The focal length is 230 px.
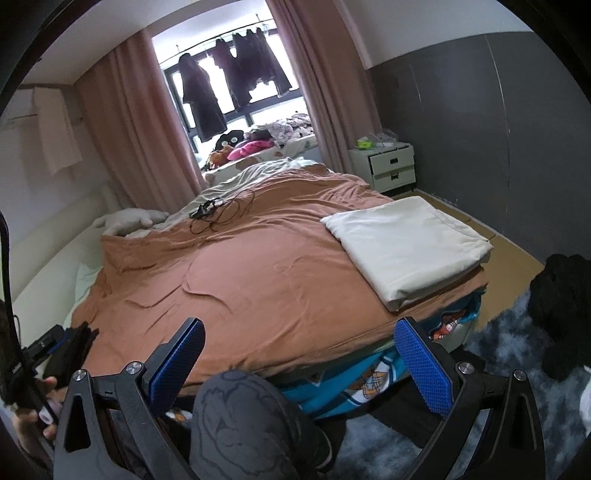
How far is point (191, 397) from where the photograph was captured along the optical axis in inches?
15.24

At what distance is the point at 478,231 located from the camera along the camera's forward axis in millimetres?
1078

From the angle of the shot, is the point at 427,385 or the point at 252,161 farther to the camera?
the point at 252,161

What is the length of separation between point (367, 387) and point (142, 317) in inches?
29.50

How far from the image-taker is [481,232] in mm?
1068

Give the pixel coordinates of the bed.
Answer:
(92, 236)

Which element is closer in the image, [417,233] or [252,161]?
[417,233]

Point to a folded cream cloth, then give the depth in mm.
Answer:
(402, 243), 478 mm

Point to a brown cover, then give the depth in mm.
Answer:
[236,281], 630 mm

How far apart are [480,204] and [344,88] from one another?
1447 mm

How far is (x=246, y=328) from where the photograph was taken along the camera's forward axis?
461 mm

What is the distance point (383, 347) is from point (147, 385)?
0.447 m

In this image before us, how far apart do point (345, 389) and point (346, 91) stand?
82.81 inches

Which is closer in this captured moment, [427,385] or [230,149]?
[427,385]

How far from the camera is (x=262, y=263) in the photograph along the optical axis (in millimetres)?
670

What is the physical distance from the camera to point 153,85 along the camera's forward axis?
1.239 metres

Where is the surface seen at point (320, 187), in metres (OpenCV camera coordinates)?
(0.111, -0.335, 1.095)

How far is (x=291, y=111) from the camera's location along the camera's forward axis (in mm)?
2472

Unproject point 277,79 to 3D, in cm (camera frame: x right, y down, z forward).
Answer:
(-20.2, -173.4, 176.2)

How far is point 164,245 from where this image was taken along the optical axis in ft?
3.613
